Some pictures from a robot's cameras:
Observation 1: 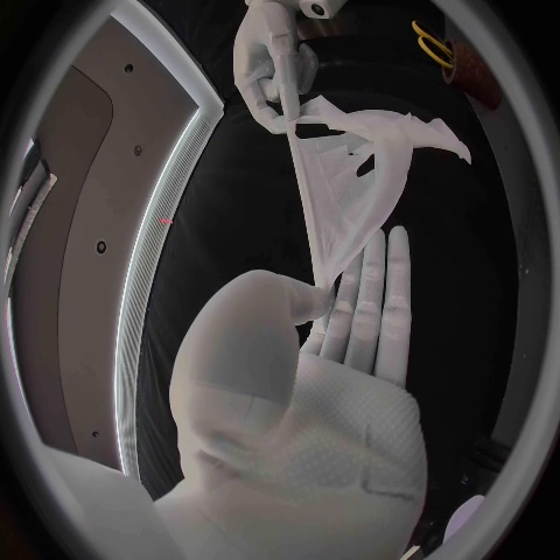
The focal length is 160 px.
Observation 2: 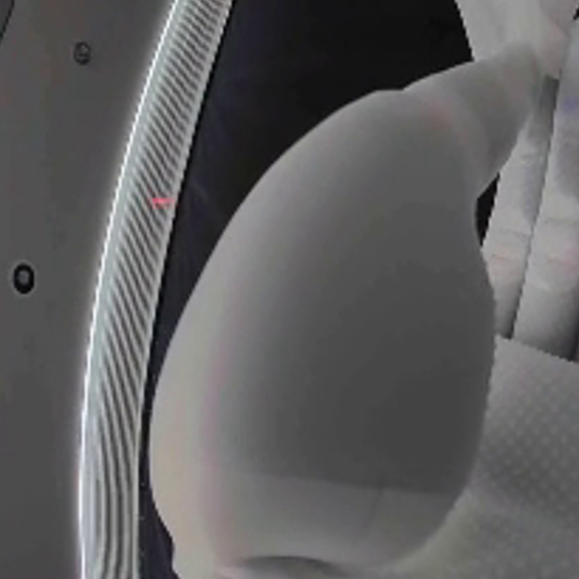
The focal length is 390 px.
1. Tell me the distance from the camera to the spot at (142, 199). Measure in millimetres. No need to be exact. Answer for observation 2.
Depth: 1399mm.
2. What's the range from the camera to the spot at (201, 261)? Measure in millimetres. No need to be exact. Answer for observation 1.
813mm, roughly.
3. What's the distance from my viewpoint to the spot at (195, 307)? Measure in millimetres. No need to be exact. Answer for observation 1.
The depth is 781mm.
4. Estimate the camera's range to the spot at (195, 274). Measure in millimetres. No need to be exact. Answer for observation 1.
I'd estimate 822mm.
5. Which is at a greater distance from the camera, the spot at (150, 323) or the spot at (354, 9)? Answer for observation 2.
The spot at (150, 323) is deeper.
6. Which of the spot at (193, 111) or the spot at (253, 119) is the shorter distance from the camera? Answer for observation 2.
The spot at (253, 119), I think.
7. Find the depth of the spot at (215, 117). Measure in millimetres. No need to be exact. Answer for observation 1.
It's roughly 1058mm from the lens.
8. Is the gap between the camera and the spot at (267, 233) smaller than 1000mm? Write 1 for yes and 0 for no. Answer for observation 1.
1
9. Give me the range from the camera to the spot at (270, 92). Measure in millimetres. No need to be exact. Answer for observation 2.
Estimated at 1056mm.
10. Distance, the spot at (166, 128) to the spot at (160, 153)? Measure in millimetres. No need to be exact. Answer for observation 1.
The distance is about 160mm.
